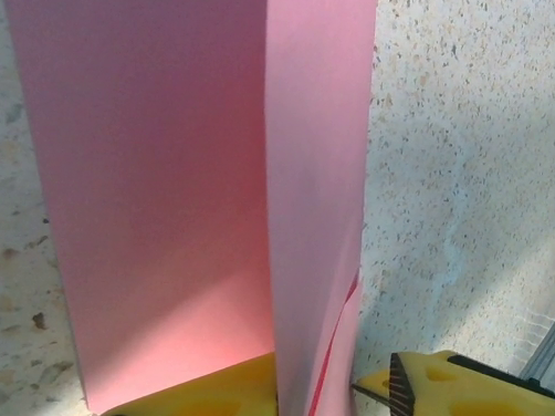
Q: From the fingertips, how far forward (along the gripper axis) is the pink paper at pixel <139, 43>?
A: 0.9 in
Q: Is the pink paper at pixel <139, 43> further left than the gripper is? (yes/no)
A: yes
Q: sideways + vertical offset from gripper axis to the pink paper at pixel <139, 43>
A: 1.6 in left / 2.5 in up
